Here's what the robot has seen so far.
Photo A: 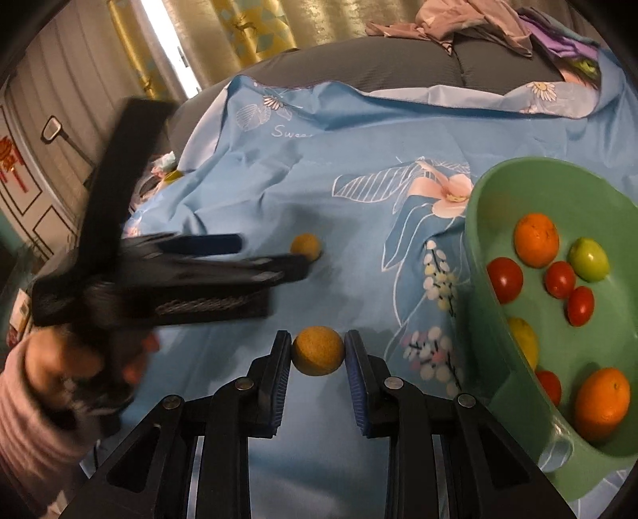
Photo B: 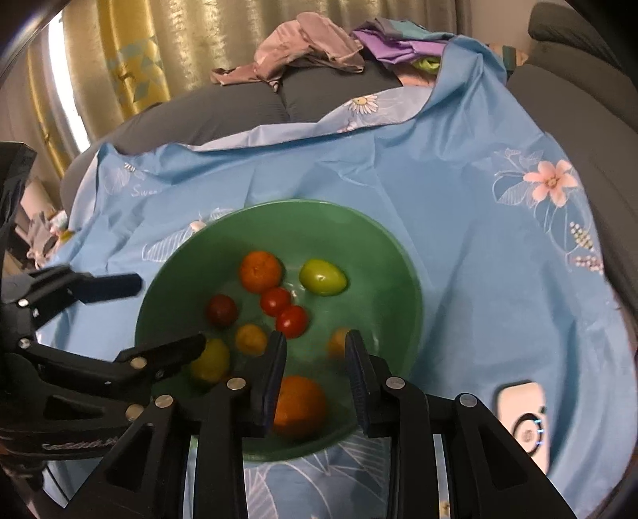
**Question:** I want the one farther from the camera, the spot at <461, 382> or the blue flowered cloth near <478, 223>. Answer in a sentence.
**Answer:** Of the pair the spot at <461, 382> and the blue flowered cloth near <478, 223>, the one farther out is the blue flowered cloth near <478, 223>.

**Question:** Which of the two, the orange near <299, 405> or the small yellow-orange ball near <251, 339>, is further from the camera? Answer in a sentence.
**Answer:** Of the orange near <299, 405> and the small yellow-orange ball near <251, 339>, the one farther from the camera is the small yellow-orange ball.

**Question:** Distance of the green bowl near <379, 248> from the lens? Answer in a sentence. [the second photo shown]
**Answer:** The green bowl near <379, 248> appears at a camera distance of 180 mm.

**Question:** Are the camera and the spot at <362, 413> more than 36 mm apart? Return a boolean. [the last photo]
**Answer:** true

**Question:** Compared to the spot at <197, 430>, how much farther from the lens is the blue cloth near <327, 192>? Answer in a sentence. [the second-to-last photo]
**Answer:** Relative to the camera, the blue cloth near <327, 192> is deeper than the spot at <197, 430> by 179 mm.

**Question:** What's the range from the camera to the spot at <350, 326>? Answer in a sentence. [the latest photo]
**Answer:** As far as I can tell, the spot at <350, 326> is 207 mm from the camera.

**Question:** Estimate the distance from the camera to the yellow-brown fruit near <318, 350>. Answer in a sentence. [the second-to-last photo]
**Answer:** The yellow-brown fruit near <318, 350> is at a depth of 108 mm.

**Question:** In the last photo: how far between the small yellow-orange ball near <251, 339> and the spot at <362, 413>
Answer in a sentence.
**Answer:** The 3D distance between the small yellow-orange ball near <251, 339> and the spot at <362, 413> comes to 140 mm.

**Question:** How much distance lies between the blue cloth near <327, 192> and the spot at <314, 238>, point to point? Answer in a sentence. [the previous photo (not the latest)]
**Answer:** The Euclidean distance from the blue cloth near <327, 192> to the spot at <314, 238> measures 63 mm.

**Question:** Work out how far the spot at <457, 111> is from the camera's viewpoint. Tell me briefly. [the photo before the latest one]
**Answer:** The spot at <457, 111> sits 334 mm from the camera.

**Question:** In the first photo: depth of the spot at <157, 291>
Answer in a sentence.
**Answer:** In camera coordinates, the spot at <157, 291> has a depth of 79 mm.

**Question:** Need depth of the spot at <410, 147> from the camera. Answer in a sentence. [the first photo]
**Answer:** From the lens, the spot at <410, 147> is about 297 mm away.

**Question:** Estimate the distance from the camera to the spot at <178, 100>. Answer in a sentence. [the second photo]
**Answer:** The spot at <178, 100> has a depth from the camera of 426 mm.

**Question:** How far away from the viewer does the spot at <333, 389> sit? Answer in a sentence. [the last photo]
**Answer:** The spot at <333, 389> lies at roughly 173 mm from the camera.

